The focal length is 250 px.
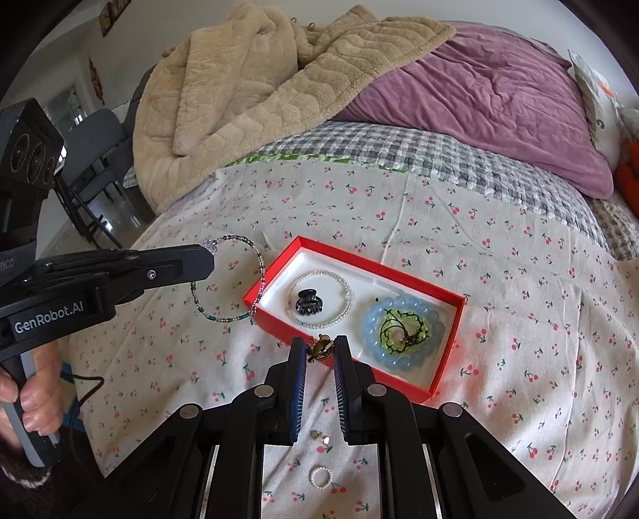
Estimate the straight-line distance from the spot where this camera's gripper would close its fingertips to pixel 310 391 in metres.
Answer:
0.103

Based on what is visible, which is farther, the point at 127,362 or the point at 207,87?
the point at 207,87

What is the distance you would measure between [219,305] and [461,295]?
278mm

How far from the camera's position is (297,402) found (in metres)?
0.077

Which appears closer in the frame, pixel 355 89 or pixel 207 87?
pixel 355 89

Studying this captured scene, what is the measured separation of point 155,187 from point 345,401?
0.740m

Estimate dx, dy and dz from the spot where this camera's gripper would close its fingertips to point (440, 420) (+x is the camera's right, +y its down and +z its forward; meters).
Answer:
(0.037, 0.008, -0.067)

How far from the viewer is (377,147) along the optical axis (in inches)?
14.99

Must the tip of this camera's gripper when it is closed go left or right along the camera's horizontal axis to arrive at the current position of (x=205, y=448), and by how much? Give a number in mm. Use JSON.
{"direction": "left", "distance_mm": 38}

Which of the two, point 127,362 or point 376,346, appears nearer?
point 376,346

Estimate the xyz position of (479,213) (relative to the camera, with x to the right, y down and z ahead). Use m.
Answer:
(0.226, -0.096, 0.287)

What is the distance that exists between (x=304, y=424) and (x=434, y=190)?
0.336 metres

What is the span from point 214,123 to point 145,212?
72.1 centimetres

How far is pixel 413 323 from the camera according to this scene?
7.78 inches

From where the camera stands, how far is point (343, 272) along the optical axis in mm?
242

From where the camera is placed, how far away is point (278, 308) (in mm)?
229

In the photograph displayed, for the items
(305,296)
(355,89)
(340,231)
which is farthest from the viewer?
(355,89)

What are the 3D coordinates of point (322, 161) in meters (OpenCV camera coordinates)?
(0.003, -0.201, 0.379)

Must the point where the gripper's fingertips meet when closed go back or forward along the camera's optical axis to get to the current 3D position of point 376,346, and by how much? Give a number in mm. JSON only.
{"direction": "forward", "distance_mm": 61}

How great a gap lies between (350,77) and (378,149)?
26.6 centimetres

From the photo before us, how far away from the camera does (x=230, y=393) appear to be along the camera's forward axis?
0.215m

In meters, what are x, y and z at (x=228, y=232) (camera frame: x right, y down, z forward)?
(-0.143, -0.075, 0.357)

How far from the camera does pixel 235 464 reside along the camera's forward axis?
0.152ft

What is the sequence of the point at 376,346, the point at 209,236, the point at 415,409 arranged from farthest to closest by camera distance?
the point at 209,236, the point at 376,346, the point at 415,409

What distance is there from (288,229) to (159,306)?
0.713ft

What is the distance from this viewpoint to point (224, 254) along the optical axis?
33.0cm

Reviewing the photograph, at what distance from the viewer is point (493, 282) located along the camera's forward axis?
232mm
